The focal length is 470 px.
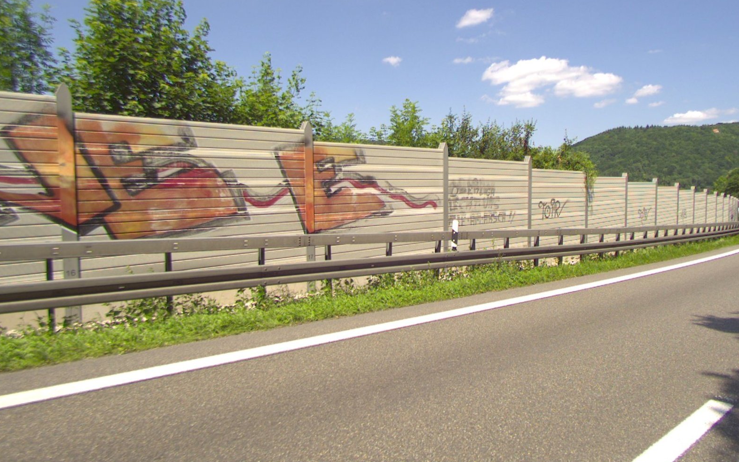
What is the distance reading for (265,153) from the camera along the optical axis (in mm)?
8788

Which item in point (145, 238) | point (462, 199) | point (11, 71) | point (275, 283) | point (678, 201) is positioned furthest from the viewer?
point (678, 201)

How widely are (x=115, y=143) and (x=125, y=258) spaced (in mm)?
1701

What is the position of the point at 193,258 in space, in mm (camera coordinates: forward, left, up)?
(8127, 2980, -444)

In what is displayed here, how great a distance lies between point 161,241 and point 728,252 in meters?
21.2

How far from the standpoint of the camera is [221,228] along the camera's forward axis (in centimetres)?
843

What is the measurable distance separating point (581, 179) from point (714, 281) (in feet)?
22.8

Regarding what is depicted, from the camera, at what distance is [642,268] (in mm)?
13015

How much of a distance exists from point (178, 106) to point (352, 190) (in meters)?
3.85

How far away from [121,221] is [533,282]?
8273mm

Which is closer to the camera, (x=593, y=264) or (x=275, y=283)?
(x=275, y=283)

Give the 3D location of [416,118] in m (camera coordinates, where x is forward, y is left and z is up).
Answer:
(15.19, -1.56, 3.57)

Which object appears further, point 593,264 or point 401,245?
point 593,264

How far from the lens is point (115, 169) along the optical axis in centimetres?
735

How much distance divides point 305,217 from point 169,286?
346 cm

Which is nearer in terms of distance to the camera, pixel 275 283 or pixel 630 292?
pixel 275 283

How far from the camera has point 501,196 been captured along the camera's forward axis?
13.4m

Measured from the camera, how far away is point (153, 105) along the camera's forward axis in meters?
9.35

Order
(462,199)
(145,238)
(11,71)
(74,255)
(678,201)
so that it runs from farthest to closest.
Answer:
(678,201)
(462,199)
(11,71)
(145,238)
(74,255)

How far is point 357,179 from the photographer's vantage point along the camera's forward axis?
33.2 feet

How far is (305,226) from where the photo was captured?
9.41 metres

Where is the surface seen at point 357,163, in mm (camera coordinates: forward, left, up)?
(10121, 243, 1417)

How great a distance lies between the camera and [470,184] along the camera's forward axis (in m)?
12.5
